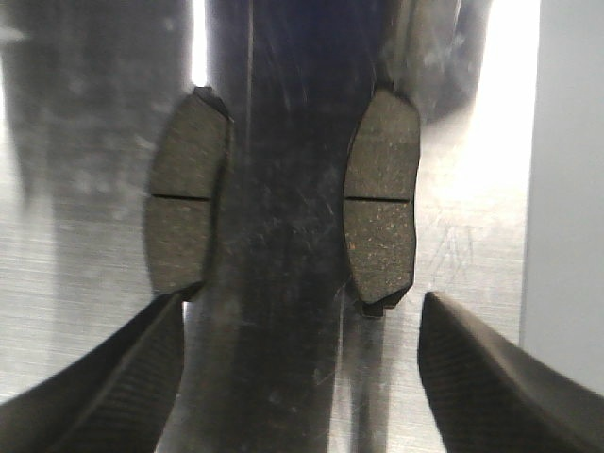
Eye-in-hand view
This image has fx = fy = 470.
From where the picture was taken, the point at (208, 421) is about 0.23 metres away.
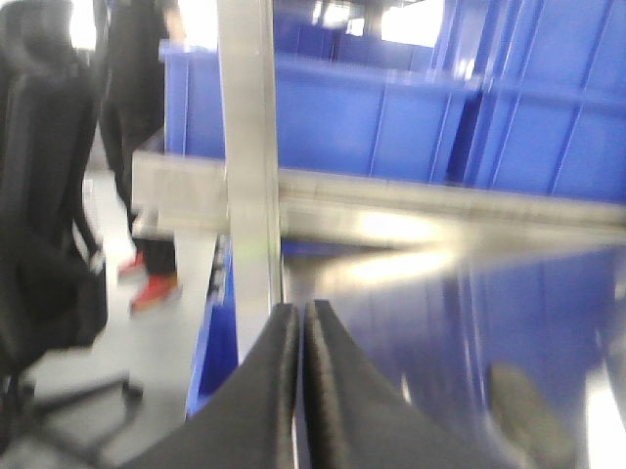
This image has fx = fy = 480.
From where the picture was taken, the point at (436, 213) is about 0.68 metres away.
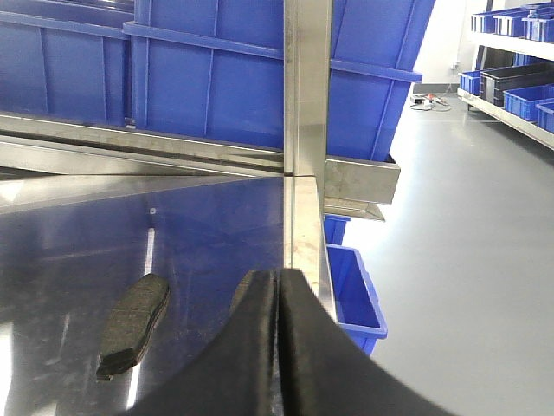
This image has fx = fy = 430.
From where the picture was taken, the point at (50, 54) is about 0.72 metres away.
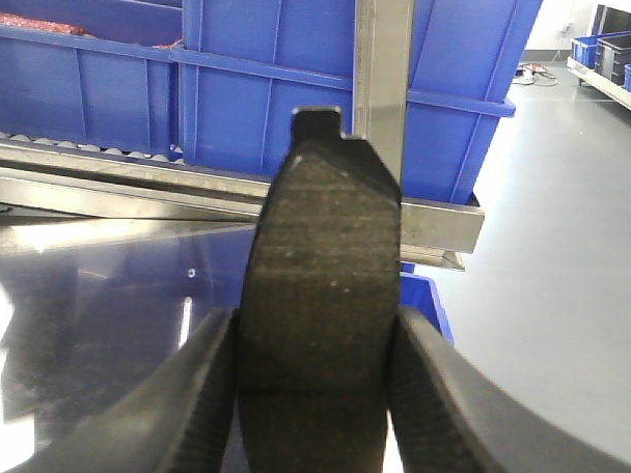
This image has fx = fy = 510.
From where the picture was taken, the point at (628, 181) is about 2.70 metres away.
